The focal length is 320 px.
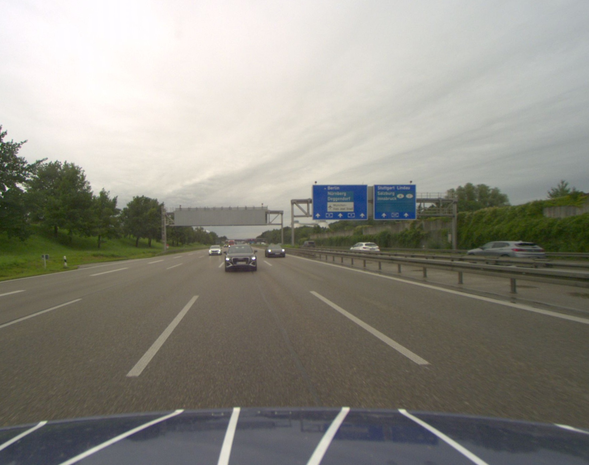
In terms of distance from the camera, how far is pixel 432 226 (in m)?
67.5

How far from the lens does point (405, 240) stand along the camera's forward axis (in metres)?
74.5

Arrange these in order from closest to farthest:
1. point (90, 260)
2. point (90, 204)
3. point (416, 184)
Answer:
point (90, 260) < point (90, 204) < point (416, 184)

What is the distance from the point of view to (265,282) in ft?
43.6

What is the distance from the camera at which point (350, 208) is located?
179ft

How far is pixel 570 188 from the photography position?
149 ft

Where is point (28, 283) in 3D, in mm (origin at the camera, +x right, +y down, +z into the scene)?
(-13406, 2516, 14014)

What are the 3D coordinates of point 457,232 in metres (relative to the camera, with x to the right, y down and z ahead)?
(25.48, 0.24, 58.20)

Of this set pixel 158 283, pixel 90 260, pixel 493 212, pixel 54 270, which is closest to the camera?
pixel 158 283

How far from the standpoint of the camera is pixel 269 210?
211 ft

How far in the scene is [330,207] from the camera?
2126 inches

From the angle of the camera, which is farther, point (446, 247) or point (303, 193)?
point (446, 247)

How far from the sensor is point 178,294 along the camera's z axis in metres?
10.2

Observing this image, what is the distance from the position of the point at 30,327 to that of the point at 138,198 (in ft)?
243

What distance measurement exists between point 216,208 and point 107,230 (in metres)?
21.0

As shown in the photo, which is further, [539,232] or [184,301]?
[539,232]

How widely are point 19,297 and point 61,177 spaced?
4484cm

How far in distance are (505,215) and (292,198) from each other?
2885 centimetres

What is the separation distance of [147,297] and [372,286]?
7606mm

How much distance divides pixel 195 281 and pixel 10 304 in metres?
7.02

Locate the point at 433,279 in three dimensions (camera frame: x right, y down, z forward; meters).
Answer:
(5.11, 1.83, 13.46)

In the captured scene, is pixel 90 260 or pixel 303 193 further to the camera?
pixel 303 193

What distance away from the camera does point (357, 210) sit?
54.7 m
